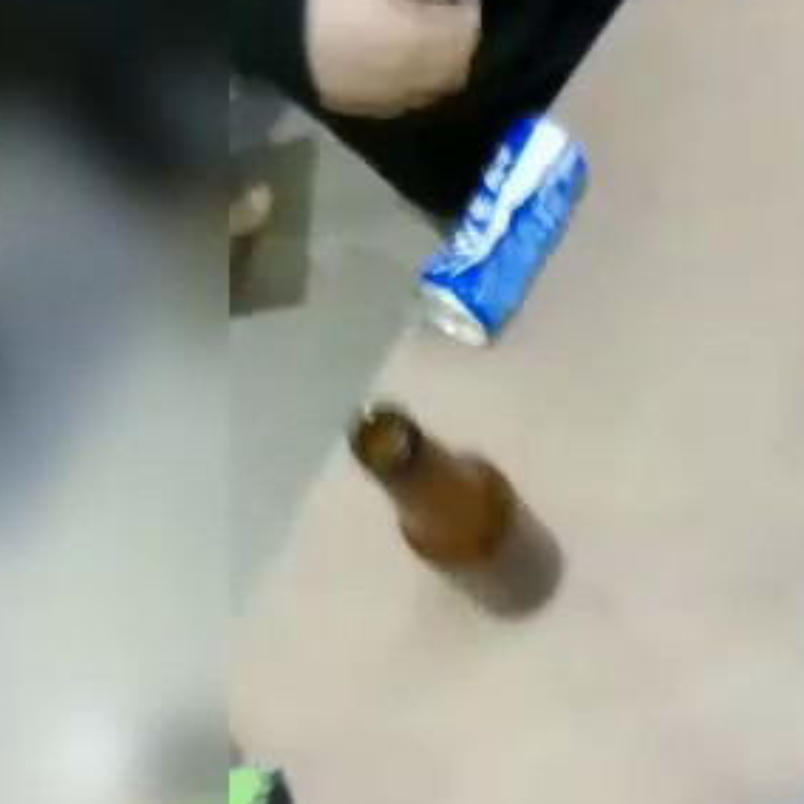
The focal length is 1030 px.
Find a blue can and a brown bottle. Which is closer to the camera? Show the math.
Blue can: pixel (482, 270), depth ≈ 55.5 cm
Brown bottle: pixel (462, 522), depth ≈ 42.2 cm
Compare the depths: 42.2 < 55.5
Answer: brown bottle
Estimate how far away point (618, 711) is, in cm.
50.4
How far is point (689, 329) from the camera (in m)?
0.56
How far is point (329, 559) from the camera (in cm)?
56.9
